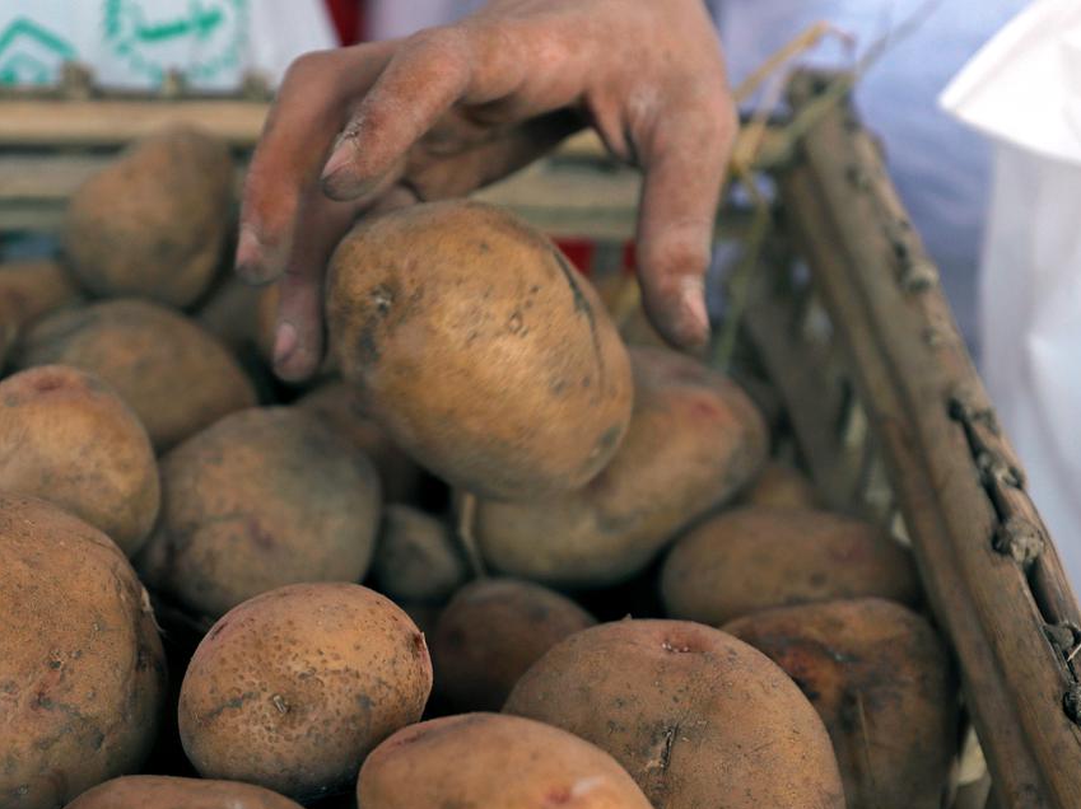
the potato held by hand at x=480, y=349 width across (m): 0.065
